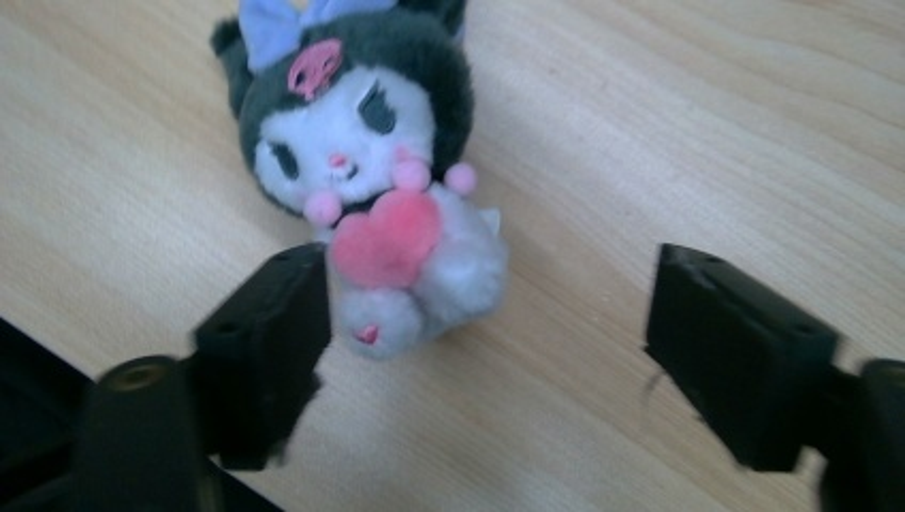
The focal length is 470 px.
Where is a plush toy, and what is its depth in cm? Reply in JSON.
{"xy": [346, 69], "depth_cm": 12.1}
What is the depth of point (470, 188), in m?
0.138
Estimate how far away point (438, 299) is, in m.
0.124
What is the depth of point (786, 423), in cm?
6.8
